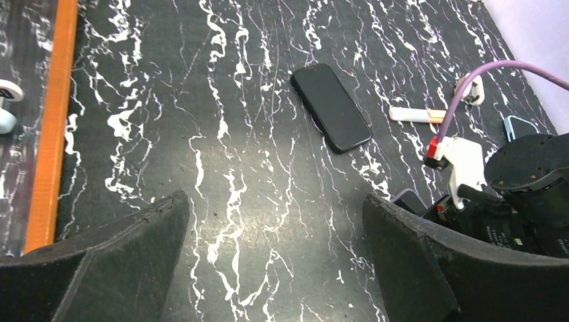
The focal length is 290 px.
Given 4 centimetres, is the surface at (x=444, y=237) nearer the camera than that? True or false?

False.

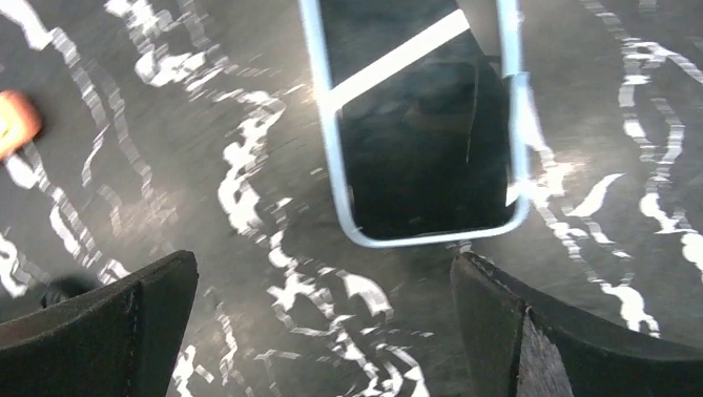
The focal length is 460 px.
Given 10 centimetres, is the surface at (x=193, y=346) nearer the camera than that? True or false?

False.

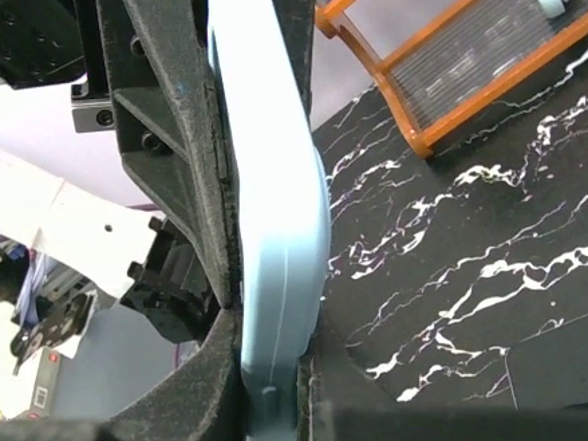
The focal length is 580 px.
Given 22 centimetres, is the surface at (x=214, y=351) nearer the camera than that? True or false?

True.

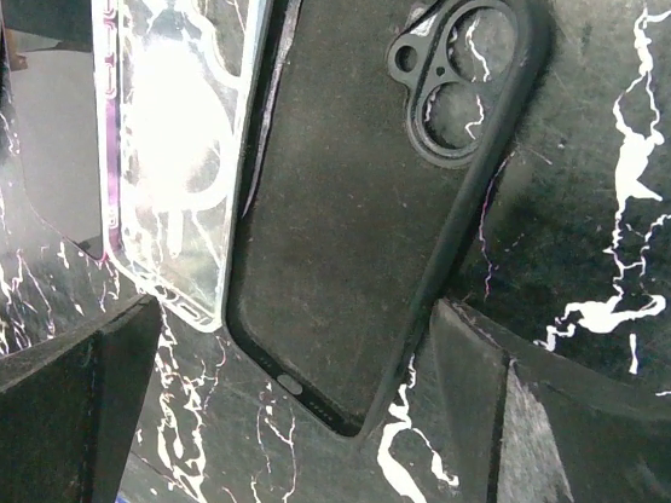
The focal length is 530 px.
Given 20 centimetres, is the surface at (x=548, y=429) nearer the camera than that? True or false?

True.

